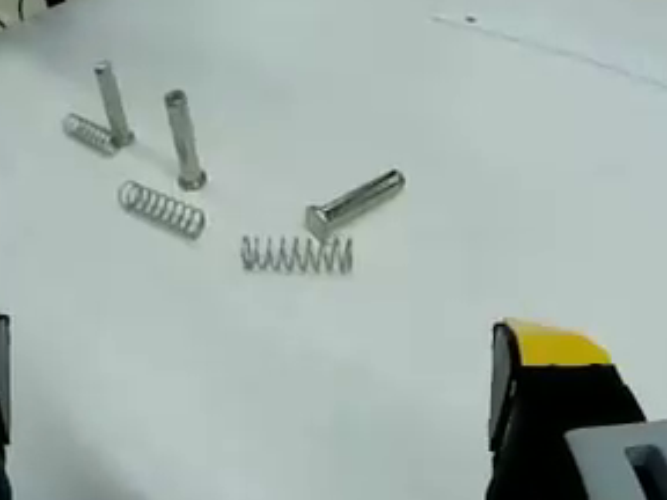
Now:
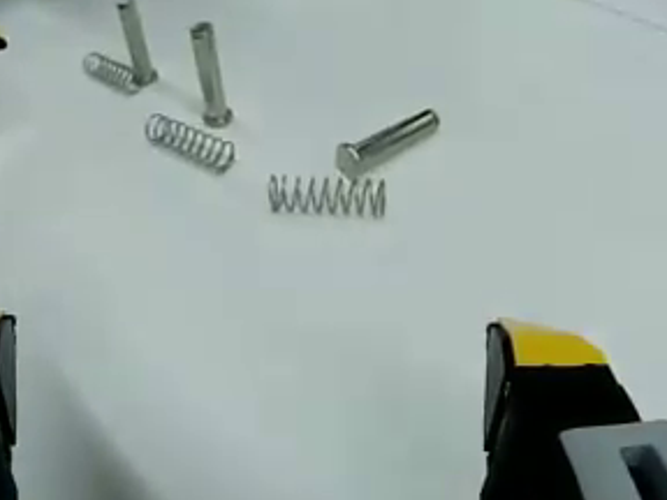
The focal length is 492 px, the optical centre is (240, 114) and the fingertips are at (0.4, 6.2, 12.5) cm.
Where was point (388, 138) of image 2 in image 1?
[355, 200]
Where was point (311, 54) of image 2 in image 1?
[282, 115]
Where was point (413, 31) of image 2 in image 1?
[381, 89]
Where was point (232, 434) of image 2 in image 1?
[212, 480]
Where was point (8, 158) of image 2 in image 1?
out of view
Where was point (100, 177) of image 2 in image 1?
[78, 236]
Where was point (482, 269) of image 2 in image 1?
[449, 321]
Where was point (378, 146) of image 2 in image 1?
[346, 208]
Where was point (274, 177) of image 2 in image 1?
[246, 237]
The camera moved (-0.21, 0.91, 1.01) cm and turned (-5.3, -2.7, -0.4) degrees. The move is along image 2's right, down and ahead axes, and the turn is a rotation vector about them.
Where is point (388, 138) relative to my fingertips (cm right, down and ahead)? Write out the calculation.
Same point in image 1: (355, 200)
Lens distortion: too large to triangulate
Depth by eye ~ 23.2 cm
Right of the camera ~ 7.2 cm
Down from the camera ~ 1.2 cm
From the fingertips = (right, down, depth) - fingertips = (7.2, 1.2, 23.2) - (0.4, 6.2, 12.5) = (6.8, -5.0, 10.7) cm
Between the fingers? no
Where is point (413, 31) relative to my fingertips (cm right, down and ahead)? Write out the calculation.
Same point in image 1: (381, 89)
Lens distortion: too large to triangulate
Depth by eye ~ 33.2 cm
Right of the camera ~ 12.3 cm
Down from the camera ~ -6.0 cm
From the fingertips = (right, down, depth) - fingertips = (12.3, -6.0, 33.2) - (0.4, 6.2, 12.5) = (11.9, -12.2, 20.7) cm
Between the fingers? no
